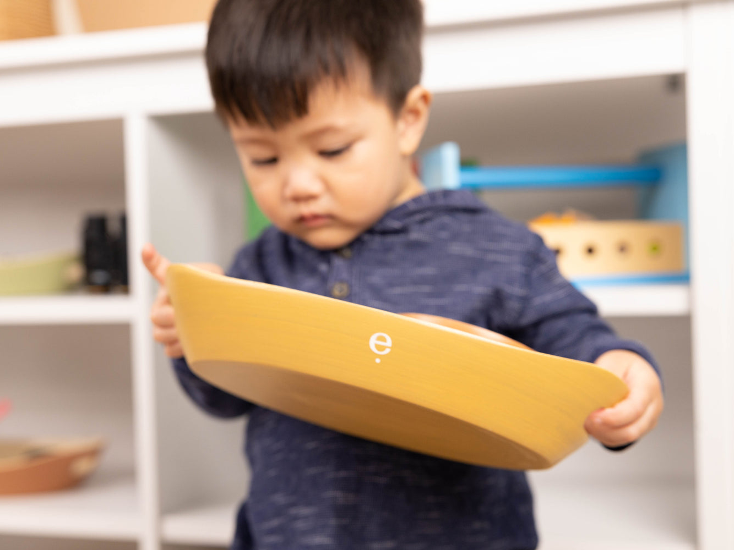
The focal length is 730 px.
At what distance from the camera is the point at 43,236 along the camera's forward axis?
4.52 feet

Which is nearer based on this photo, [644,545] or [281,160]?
[281,160]

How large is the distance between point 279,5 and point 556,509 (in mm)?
758

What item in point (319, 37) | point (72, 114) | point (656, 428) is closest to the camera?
point (319, 37)

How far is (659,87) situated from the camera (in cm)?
90

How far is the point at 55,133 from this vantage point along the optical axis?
1048mm

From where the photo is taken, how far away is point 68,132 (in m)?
1.04

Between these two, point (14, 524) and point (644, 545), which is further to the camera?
point (14, 524)

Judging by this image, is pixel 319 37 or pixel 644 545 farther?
pixel 644 545

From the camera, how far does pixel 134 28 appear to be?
95cm

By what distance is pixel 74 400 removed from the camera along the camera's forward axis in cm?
138

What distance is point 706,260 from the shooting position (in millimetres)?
765

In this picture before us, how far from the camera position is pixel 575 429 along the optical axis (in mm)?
455

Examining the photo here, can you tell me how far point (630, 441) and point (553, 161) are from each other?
0.74 m

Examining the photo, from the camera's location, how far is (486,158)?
121 centimetres

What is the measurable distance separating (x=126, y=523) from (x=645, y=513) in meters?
0.67

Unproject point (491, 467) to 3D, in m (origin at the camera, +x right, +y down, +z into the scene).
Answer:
(0.12, 0.18, 0.69)

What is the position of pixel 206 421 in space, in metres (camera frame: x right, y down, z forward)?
(-0.23, 0.21, 1.03)

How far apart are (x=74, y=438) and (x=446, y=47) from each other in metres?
1.00

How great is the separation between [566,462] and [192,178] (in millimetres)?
748

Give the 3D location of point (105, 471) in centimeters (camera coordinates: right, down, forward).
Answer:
(-45, 34, 125)

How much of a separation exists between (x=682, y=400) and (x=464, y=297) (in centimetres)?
68

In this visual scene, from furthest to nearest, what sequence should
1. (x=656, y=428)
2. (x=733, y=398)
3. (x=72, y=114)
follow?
(x=656, y=428) → (x=72, y=114) → (x=733, y=398)
